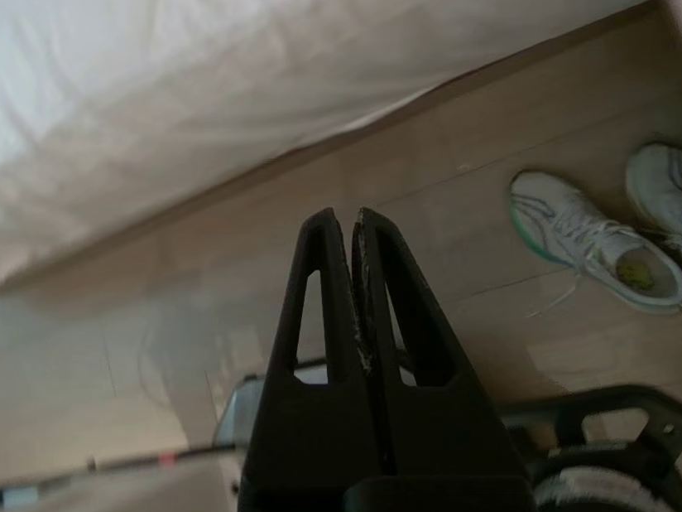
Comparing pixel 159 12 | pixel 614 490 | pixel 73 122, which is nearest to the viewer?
pixel 614 490

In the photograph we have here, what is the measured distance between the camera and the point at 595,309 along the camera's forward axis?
2.792 feet

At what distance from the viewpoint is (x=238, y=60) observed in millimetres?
479

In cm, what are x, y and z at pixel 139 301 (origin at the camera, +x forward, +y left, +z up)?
(119.8, 46.3, -10.5)

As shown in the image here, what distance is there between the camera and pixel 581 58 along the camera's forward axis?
2.759 feet

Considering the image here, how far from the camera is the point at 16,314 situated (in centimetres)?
136.1

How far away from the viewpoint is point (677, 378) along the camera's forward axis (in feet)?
2.664

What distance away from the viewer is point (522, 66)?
87.1 cm

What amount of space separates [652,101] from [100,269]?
3.763ft

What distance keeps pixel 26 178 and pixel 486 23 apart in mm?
523

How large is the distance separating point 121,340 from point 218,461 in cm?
88.9

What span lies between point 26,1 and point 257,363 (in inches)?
30.24

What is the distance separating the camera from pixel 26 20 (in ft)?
1.694

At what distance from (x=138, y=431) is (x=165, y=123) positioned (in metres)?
0.926

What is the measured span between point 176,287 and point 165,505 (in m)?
0.796

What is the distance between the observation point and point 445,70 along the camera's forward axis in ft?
1.847

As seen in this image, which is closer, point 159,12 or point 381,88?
point 159,12

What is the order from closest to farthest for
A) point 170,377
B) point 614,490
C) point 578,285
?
point 614,490 < point 578,285 < point 170,377

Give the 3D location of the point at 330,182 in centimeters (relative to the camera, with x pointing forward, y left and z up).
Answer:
(100.2, 2.2, 13.7)

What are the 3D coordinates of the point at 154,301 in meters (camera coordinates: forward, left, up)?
(1.184, 0.423, -0.102)

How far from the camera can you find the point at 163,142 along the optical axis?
57.0cm

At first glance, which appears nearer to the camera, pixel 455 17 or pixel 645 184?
pixel 455 17

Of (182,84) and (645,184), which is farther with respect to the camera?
(645,184)
